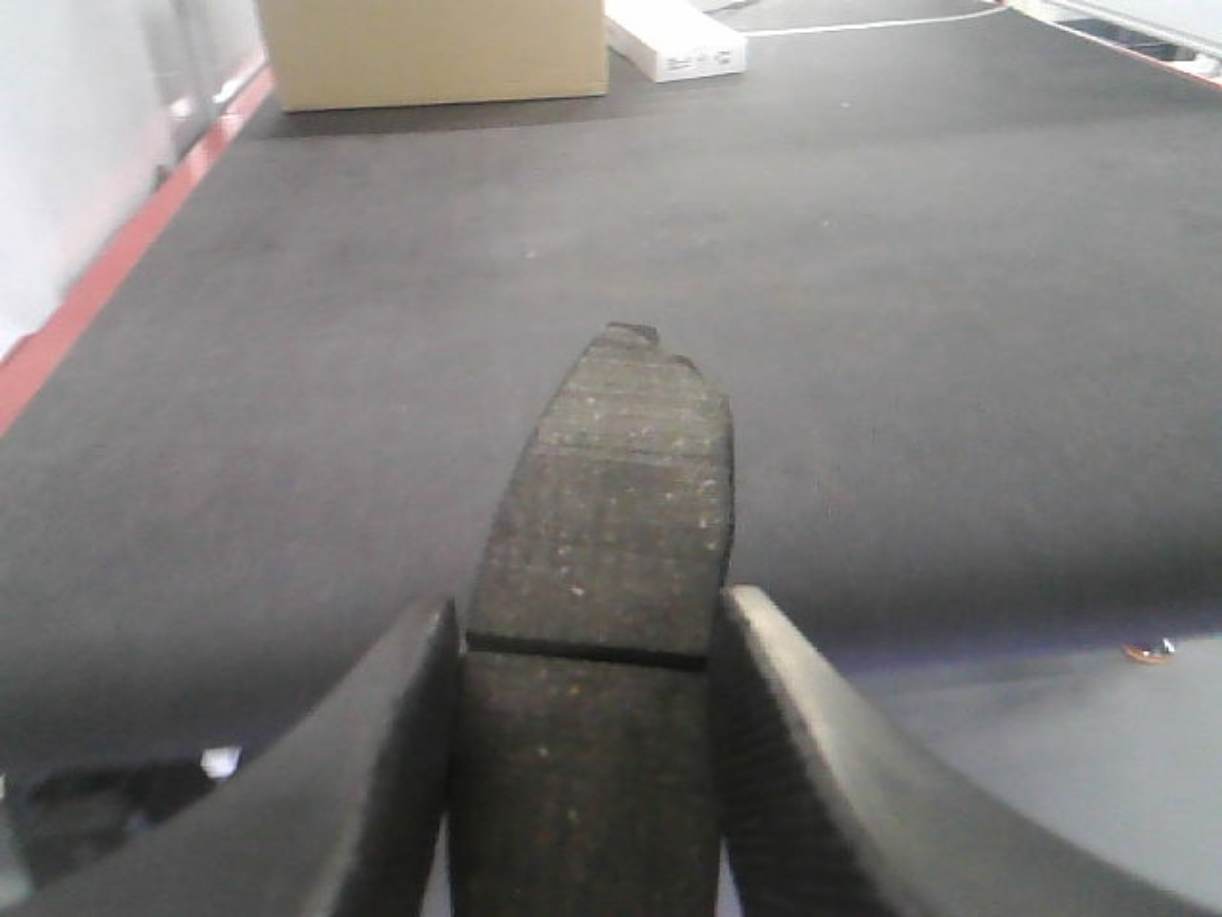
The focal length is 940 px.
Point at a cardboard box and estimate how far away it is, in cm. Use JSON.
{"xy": [430, 50], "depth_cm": 124.7}
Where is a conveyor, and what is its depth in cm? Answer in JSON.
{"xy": [917, 289], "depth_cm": 73.9}
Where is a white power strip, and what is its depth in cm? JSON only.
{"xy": [673, 39], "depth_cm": 136.1}
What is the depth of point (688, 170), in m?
1.010
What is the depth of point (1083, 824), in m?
1.212
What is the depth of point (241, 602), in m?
0.475
